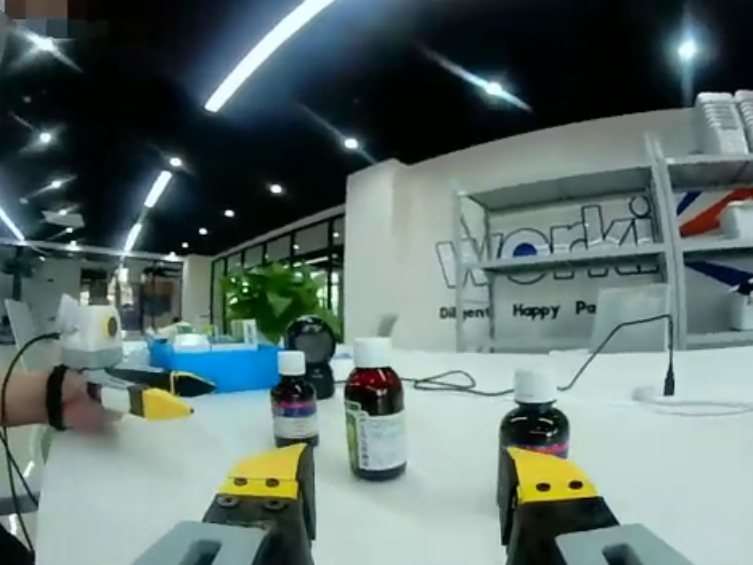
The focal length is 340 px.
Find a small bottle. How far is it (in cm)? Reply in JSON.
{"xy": [374, 398], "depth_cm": 24.3}
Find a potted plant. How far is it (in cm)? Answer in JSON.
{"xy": [273, 294], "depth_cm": 85.1}
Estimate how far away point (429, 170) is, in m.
3.433
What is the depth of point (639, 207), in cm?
218.8
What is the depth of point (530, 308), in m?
2.694
